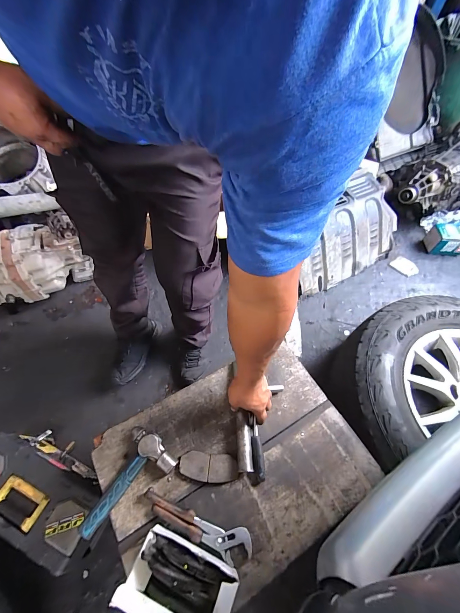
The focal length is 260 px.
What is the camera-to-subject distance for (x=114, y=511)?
0.506 metres

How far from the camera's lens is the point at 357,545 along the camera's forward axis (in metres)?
0.259

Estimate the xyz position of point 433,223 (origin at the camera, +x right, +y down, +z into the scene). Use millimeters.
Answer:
(1046, -421, 1370)

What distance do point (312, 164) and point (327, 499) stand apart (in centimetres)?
63.6

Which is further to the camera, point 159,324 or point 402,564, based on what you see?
point 159,324

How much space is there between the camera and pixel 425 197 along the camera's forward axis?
1.263 metres

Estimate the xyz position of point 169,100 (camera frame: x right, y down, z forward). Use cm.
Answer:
(-4.3, -14.6, 19.1)

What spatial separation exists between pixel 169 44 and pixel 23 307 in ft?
4.166

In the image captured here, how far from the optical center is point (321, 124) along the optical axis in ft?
0.518

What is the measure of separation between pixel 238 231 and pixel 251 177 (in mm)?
63

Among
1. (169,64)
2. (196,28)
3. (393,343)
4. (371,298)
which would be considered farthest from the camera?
(371,298)

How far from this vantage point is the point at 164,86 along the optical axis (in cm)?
18.1

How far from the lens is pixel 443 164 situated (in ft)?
4.270

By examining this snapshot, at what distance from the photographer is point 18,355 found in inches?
38.86

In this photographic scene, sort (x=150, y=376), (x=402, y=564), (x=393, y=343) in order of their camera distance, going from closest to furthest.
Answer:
(x=402, y=564) → (x=393, y=343) → (x=150, y=376)

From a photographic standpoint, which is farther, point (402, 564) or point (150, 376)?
point (150, 376)

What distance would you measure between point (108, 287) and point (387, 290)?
120.7 centimetres

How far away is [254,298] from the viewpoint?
1.064 feet

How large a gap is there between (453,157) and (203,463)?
1.750 metres

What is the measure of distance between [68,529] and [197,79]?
84.3 cm

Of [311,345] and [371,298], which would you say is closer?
[311,345]

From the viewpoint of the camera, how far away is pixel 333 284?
3.993 ft

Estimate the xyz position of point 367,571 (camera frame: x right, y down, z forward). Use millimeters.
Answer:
(127, 247, 238)
